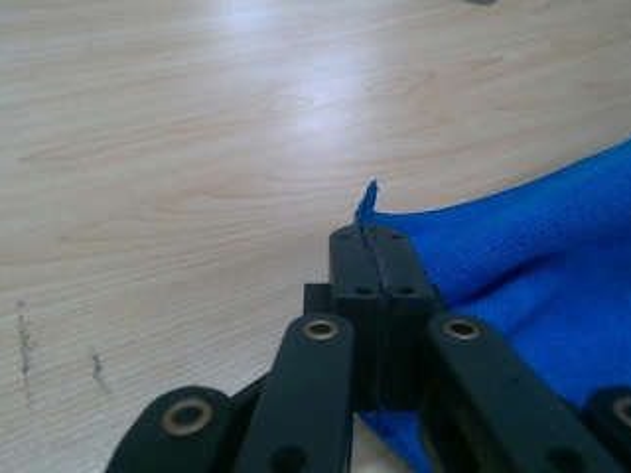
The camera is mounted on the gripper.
point (52, 178) depth from viewpoint - 7.8 in.
point (227, 73) depth from viewpoint - 10.6 in.
point (458, 251) depth from viewpoint - 6.0 in.
point (539, 337) depth from viewpoint - 6.6 in.
point (28, 267) depth from viewpoint - 6.7 in.
point (210, 75) depth from viewpoint - 10.4 in.
